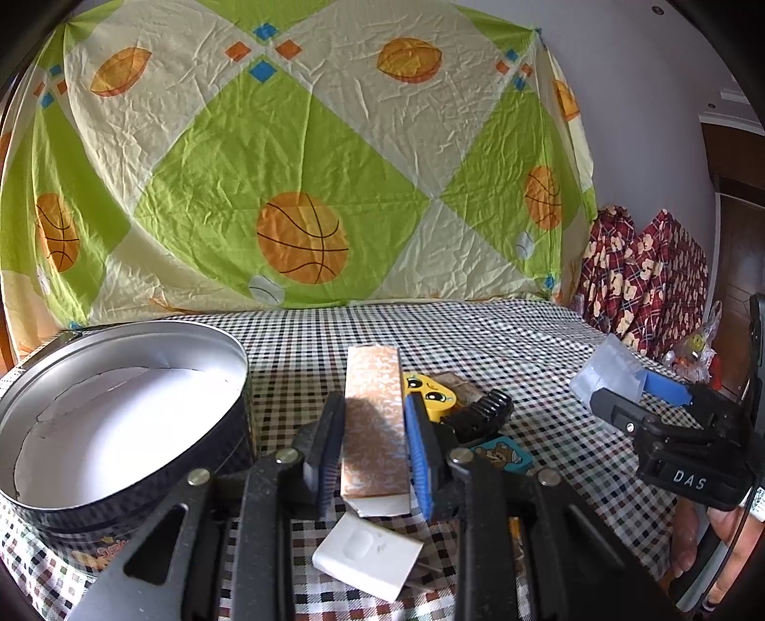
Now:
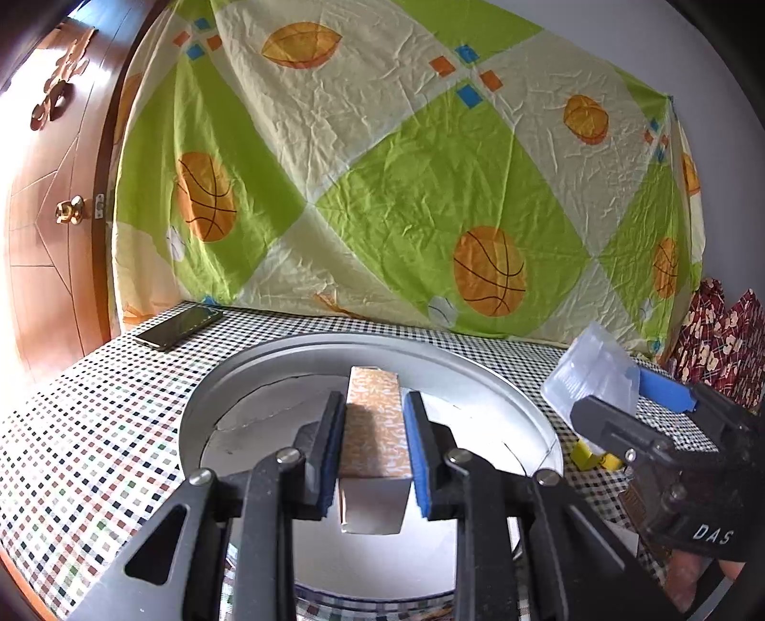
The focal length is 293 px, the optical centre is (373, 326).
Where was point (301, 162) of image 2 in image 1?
[117, 181]
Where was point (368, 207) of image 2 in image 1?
[171, 206]
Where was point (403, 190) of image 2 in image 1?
[199, 180]
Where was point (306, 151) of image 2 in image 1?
[120, 170]
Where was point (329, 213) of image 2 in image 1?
[144, 221]
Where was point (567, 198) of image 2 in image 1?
[385, 142]
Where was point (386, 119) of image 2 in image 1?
[181, 119]
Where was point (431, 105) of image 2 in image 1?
[223, 92]
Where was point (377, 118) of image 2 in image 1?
[173, 120]
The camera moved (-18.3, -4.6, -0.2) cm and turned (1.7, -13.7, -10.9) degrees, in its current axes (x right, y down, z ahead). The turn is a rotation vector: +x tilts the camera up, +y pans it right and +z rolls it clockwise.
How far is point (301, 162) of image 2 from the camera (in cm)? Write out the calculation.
Same point in image 1: (117, 181)
Lens distortion: too large to triangulate
Depth ≈ 40.6 cm
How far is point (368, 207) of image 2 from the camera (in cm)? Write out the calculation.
Same point in image 1: (171, 206)
Lens distortion: too large to triangulate
Depth ≈ 43.5 cm
